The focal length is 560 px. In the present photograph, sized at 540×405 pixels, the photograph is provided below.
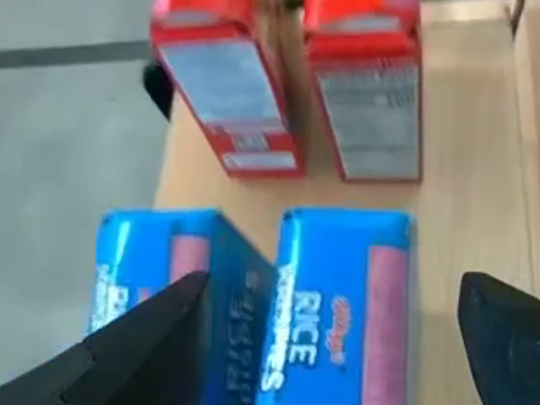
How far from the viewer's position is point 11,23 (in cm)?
190.8

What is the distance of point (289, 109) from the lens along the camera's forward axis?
0.248 m

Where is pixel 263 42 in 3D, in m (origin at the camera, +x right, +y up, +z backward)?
(-0.002, 0.059, -0.205)

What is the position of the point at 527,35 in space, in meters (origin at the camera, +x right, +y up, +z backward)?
(0.219, 0.142, -0.467)

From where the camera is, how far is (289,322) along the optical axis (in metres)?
0.148

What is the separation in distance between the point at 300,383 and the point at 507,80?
0.736ft

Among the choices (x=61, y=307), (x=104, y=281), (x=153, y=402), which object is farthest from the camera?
(x=61, y=307)

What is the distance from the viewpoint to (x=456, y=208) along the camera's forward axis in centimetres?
27.6

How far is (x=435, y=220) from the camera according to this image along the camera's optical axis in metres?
0.277

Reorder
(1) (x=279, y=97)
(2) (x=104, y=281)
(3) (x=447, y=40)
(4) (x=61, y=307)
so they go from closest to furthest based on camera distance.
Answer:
(2) (x=104, y=281) → (1) (x=279, y=97) → (3) (x=447, y=40) → (4) (x=61, y=307)

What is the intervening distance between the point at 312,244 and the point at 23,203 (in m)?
1.623

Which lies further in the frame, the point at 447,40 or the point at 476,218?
the point at 447,40

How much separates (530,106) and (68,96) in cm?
153.7

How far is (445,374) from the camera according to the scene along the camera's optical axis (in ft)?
0.818

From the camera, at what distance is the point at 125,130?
161.9 centimetres

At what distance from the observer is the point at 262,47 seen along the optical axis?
203mm

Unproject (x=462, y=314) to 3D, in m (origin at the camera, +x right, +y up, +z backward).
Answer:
(0.037, -0.021, -0.106)

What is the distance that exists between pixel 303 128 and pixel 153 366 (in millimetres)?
220

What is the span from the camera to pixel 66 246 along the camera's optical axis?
1523mm

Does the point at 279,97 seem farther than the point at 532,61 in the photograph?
No

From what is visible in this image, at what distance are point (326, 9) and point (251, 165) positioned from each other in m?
0.119

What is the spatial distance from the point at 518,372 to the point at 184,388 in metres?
0.051

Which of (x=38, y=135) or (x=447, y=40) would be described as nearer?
(x=447, y=40)
